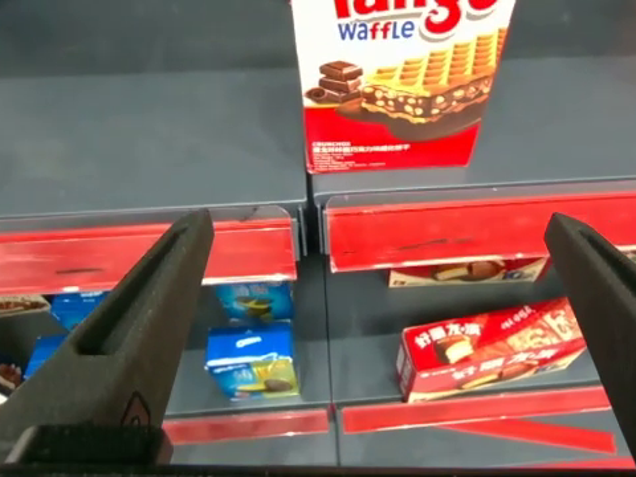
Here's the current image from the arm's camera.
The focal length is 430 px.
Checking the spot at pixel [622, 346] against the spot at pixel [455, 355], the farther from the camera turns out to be the spot at pixel [455, 355].
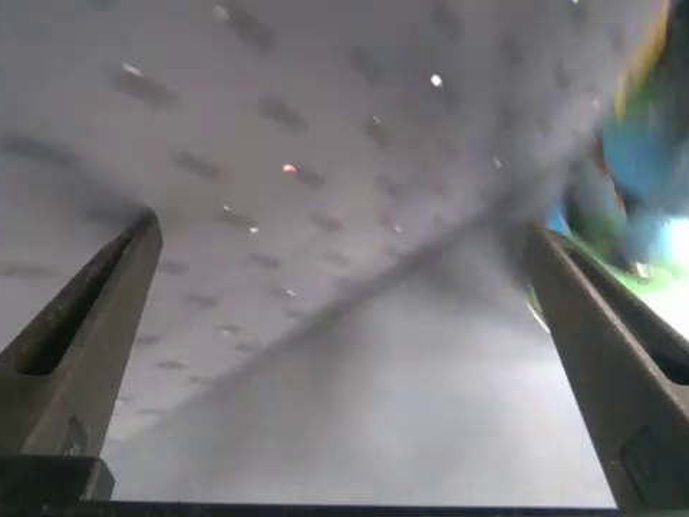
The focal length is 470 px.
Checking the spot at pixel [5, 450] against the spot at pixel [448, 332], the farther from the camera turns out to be the spot at pixel [448, 332].
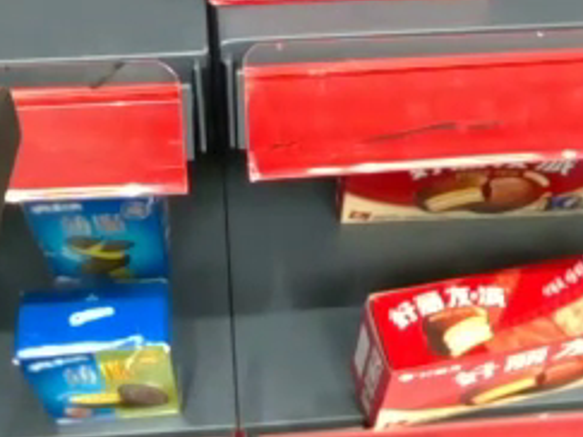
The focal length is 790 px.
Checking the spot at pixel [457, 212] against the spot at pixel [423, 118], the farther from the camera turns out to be the spot at pixel [457, 212].
